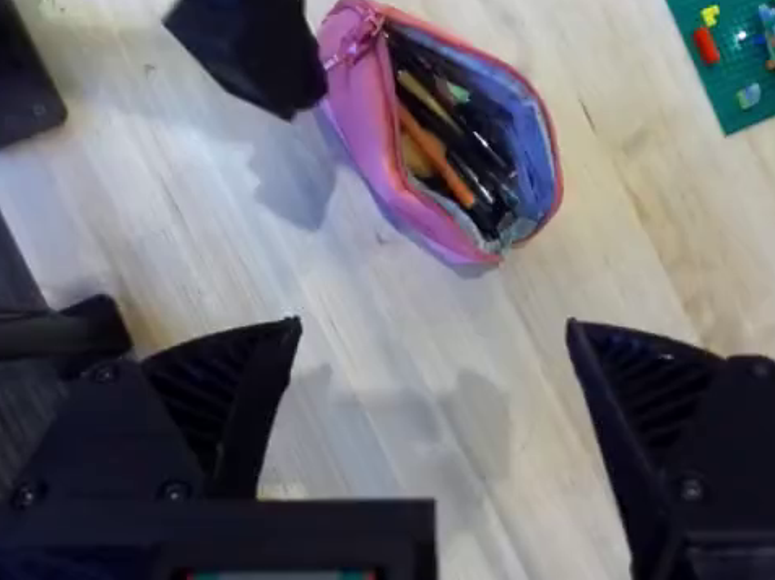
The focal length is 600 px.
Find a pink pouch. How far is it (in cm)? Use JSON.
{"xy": [361, 103], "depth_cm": 40.5}
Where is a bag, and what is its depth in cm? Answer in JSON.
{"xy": [400, 67], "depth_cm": 43.2}
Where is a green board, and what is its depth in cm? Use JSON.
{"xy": [740, 69], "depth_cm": 53.9}
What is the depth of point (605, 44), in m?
0.52
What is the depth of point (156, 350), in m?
0.44
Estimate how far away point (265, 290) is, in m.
0.46
